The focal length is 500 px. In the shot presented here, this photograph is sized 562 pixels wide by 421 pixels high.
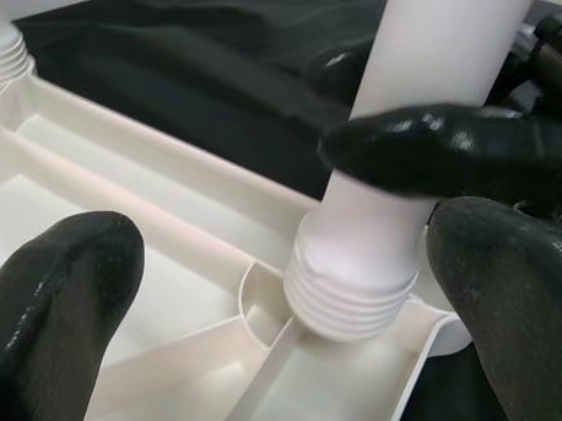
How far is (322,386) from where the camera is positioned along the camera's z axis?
0.715 ft

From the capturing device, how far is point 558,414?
0.07 metres

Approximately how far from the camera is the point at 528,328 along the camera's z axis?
0.08 metres

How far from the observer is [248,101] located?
411 mm

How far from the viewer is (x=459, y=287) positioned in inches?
3.80

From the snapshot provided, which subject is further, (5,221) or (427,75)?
(5,221)

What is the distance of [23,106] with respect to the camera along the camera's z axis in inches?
13.19

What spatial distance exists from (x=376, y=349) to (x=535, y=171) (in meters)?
0.12

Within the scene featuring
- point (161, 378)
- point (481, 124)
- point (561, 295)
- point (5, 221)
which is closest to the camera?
point (561, 295)

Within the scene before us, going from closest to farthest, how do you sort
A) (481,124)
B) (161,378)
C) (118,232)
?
(118,232) → (481,124) → (161,378)

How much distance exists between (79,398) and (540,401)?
0.07 meters

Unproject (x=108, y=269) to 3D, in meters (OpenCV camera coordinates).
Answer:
(-0.030, 0.010, 0.086)

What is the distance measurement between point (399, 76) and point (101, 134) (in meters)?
0.23

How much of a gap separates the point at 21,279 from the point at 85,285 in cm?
1.1

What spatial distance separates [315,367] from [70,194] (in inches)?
6.79

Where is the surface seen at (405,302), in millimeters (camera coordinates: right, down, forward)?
(52, 39, 218)

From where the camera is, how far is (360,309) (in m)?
0.20

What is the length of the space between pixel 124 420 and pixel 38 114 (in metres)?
0.24

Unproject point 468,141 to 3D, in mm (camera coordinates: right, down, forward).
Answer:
(50, -19, 139)

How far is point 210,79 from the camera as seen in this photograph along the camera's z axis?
431mm

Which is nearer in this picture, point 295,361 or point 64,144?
point 295,361

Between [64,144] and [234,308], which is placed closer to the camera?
[234,308]

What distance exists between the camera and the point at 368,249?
193 millimetres
